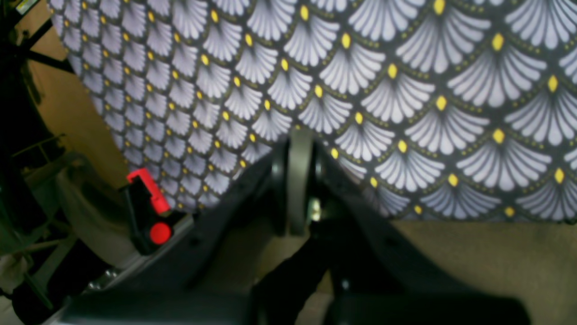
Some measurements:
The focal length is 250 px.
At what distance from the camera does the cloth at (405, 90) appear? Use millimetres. Looks like 116 millimetres.
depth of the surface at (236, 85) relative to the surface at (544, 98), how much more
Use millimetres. About 70 millimetres further away.
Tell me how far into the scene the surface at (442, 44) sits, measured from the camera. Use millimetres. Looks like 102 millimetres.
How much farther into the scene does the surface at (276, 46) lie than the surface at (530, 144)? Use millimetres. 38 millimetres behind.
